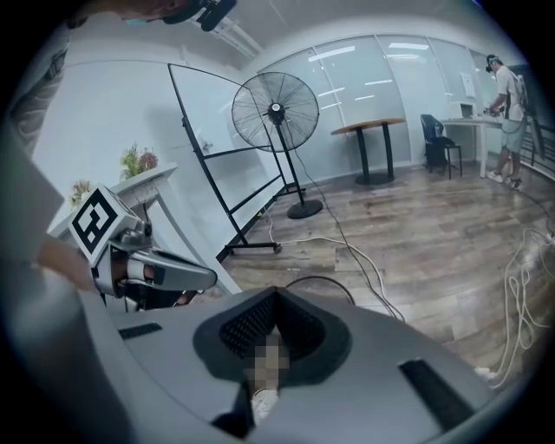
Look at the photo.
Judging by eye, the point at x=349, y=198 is 135 cm from the camera.
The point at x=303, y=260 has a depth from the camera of 83 cm.
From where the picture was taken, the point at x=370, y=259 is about 63 cm away.
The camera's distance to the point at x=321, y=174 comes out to 236 cm.
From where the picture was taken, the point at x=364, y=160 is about 145 cm away.
